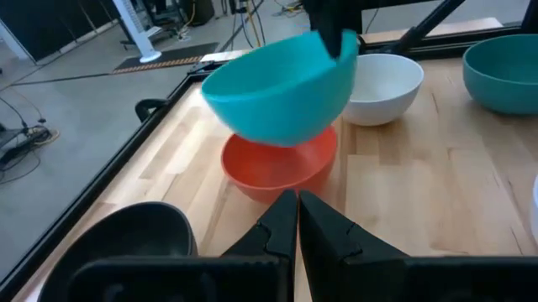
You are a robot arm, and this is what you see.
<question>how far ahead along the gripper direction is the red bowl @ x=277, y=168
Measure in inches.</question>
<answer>Something like 10.8 in.</answer>
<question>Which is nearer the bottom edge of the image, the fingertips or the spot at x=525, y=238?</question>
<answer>The spot at x=525, y=238 is nearer the bottom of the image than the fingertips.</answer>
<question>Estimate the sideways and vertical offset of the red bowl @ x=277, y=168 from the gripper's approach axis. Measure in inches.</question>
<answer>Move 0.1 in left and 4.0 in down.</answer>
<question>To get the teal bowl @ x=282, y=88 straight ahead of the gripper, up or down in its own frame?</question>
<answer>You'd move up.</answer>
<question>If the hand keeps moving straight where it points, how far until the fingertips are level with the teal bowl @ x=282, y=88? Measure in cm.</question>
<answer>11.1 cm along the approach axis.</answer>
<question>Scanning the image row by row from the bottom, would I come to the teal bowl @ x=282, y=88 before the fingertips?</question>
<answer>No.</answer>
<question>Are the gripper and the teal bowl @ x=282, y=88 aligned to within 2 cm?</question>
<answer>No</answer>
